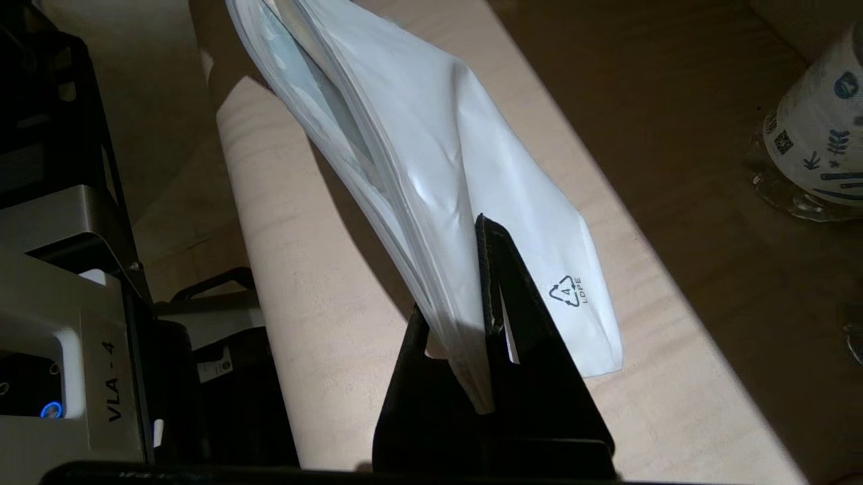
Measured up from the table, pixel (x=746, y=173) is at 0.0 in.
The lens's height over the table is 8.6 in.
